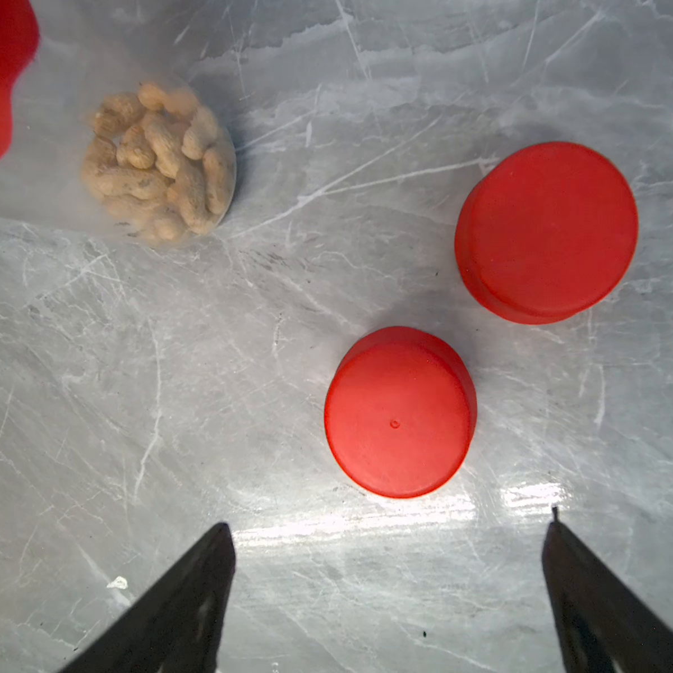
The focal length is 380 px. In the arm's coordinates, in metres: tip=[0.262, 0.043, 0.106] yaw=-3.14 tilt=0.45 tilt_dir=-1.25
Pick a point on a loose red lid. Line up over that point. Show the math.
Loose red lid: pixel (401, 413)
Going straight down, the gripper lands at: (414, 447)
Offset right in the image ≈ -0.006 m
Offset up in the image ≈ 0.014 m
Image right, in the arm's axes = (cos(yaw), sin(yaw)) = (cos(-3.14), sin(-3.14)) = (-1.000, -0.002)
Image up, in the arm's axes = (-sin(yaw), cos(yaw)) = (0.002, -1.000)
Move = offset right · image right + offset up · image up = -0.006 · (-1.000, -0.002) + 0.014 · (0.002, -1.000) = (0.006, -0.014) m
New position = tip + move = (0.262, 0.043) + (0.006, -0.014) = (0.268, 0.029) m
Length of the move = √(0.006² + (-0.014)²) = 0.015 m
Already lined up (within 0.02 m)? 0.015 < 0.02, so yes
